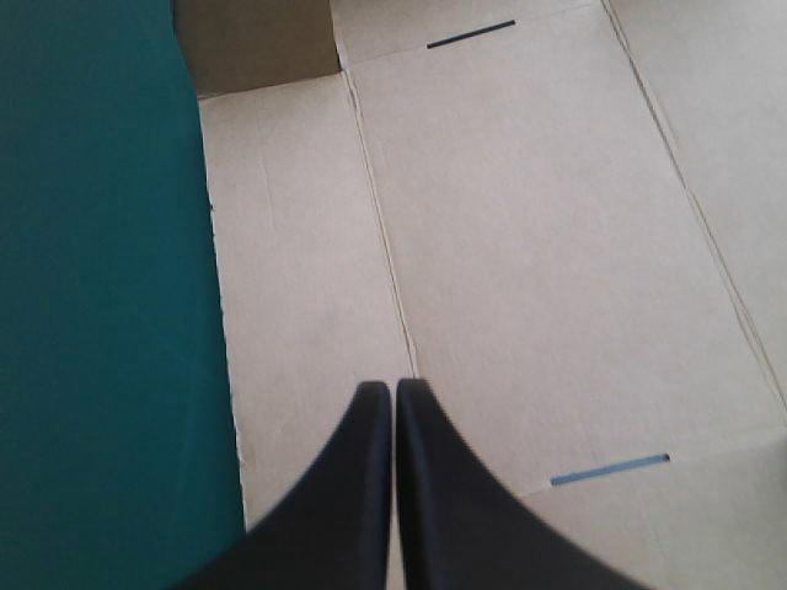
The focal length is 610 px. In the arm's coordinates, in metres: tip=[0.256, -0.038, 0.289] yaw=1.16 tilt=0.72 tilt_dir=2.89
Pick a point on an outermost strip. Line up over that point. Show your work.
Outermost strip: pixel (296, 246)
Where the gripper would land: (450, 460)
Gap right in the picture ≈ -0.082 m
Gap up in the picture ≈ 0.121 m
Picture right, in the arm's axes = (cos(yaw), sin(yaw)) = (cos(1.16), sin(1.16)) = (0.399, 0.917)
Picture up, in the arm's axes = (-sin(yaw), cos(yaw)) = (-0.917, 0.399)
Move = gap right * picture right + gap up * picture up = -0.082 * (0.399, 0.917) + 0.121 * (-0.917, 0.399) = (-0.144, -0.027) m
Goal = tip + move = (0.256, -0.038) + (-0.144, -0.027) = (0.112, -0.065) m
Distance to move = sqrt((-0.144)^2 + (-0.027)^2) = 0.147 m
Lined up to begin with (within 0.02 m)? 0.147 >= 0.02, so no
